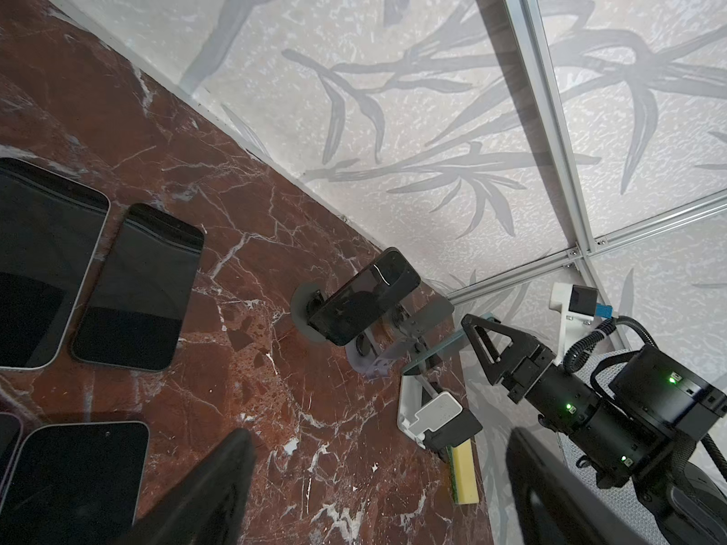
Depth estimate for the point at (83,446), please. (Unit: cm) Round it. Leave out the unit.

23

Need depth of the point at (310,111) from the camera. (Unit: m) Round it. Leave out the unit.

0.47

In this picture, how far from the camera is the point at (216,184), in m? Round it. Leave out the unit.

0.41

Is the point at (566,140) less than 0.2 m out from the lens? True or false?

False.

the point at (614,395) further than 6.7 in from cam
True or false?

True.

